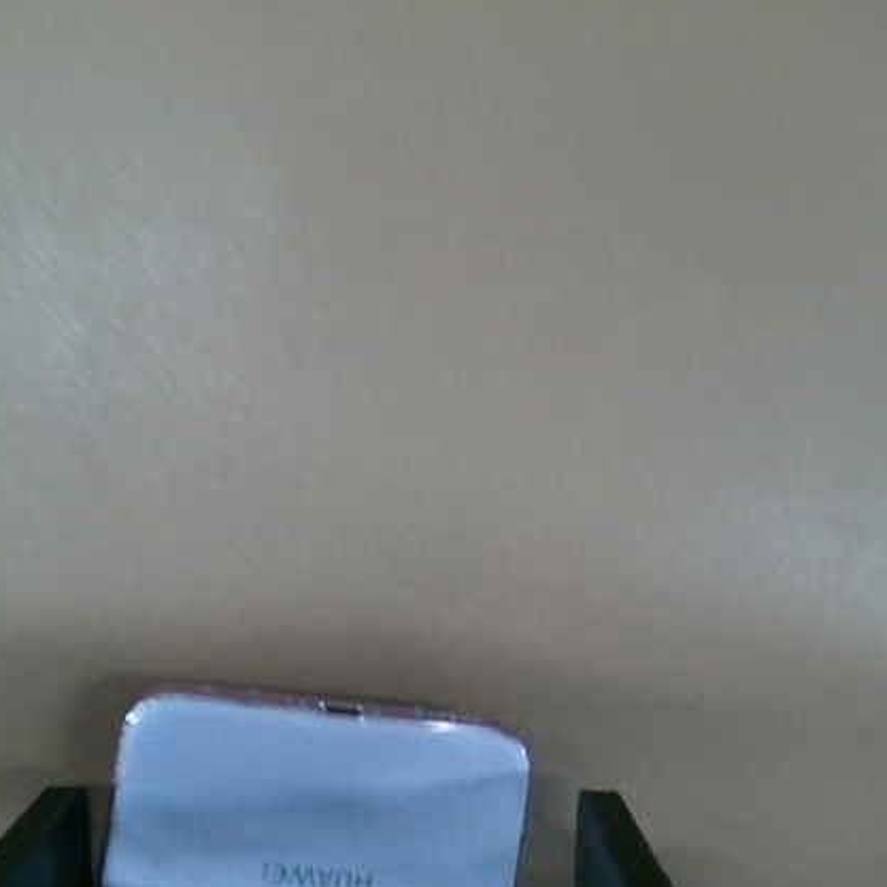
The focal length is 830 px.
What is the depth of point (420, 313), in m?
0.165
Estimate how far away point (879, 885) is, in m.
0.186
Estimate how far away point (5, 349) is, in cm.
15.1
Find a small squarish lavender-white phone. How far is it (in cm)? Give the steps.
Position in the image: (311, 849)
Endpoints: (108, 839), (512, 878)
Span in the image = sqrt((512 - 108)**2 + (878 - 839)**2) = 406 px
Actual span ~ 6.8 cm
Distance from the camera = focal length * actual span / span in the image = 830 * 6.8 / 406 = 13.9 cm
